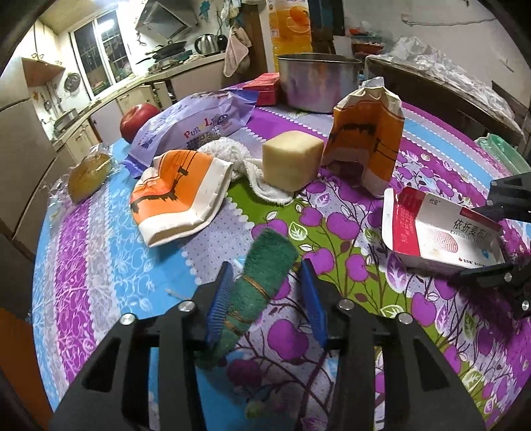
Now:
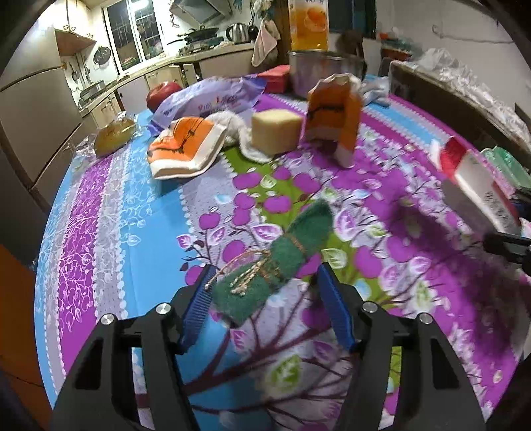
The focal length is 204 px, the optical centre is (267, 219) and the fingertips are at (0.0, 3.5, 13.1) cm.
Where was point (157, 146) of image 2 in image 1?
[142, 194]
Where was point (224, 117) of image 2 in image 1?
[223, 147]
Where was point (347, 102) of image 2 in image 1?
[381, 119]
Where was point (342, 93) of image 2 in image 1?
[374, 109]
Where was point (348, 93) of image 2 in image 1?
[383, 110]
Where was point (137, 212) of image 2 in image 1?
[135, 287]
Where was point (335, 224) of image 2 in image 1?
[387, 275]
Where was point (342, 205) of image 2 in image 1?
[387, 248]
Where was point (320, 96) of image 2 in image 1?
[348, 113]
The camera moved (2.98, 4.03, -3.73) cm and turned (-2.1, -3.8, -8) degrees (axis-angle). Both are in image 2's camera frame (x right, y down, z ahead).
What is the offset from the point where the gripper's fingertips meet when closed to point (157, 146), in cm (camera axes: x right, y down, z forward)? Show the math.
Match in image 1: (142, 194)
Lens distortion: too large to triangulate
Depth ≈ 19.3 cm
Right of the camera ≈ -12.2 cm
Down from the camera ≈ -8.1 cm
From the fingertips = (right, down, depth) - fingertips = (-12.2, -8.1, 19.3) - (0.0, 3.5, 13.1) = (-12.2, -11.6, 6.2) cm
Between the fingers? no
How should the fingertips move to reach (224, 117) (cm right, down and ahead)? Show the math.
Match in image 1: (223, 147)
Lens distortion: too large to triangulate
Depth ≈ 20.0 cm
Right of the camera ≈ -4.7 cm
Down from the camera ≈ -11.1 cm
From the fingertips = (right, down, depth) - fingertips = (-4.7, -11.1, 20.0) - (0.0, 3.5, 13.1) = (-4.7, -14.6, 6.9) cm
Between the fingers? no
